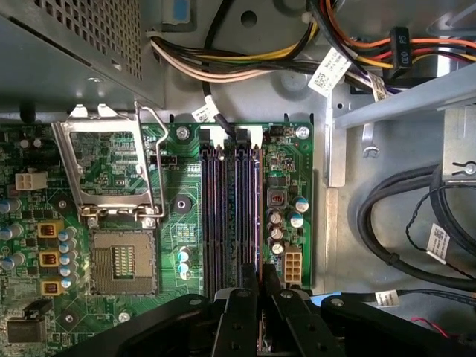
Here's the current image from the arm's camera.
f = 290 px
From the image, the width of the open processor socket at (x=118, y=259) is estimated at 1.6 inches.
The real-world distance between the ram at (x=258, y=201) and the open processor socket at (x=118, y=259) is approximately 3.8 inches.
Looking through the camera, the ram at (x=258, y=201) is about 6.7 inches away.
